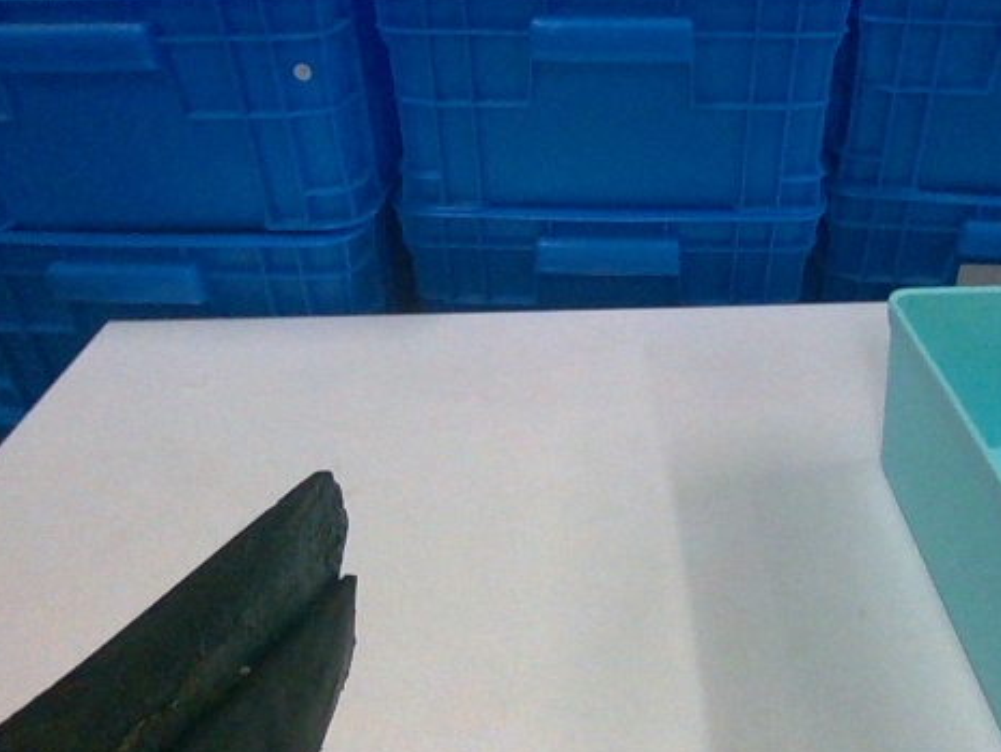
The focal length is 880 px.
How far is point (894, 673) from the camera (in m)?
0.361
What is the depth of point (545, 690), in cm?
35.5
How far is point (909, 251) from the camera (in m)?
0.686
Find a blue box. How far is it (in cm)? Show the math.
Pixel: (649, 91)
Endpoints: (392, 54), (834, 54)
Span in pixels = 834 - 392 = 442 px
Physical span ≈ 28.9 cm
Distance = focal length · physical span / span in pixels = 880 · 28.9 / 442 = 57.5 cm
